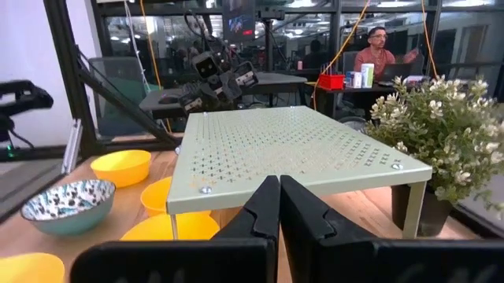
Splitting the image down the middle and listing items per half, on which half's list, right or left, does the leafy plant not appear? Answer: left
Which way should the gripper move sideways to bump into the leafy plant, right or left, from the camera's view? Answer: right
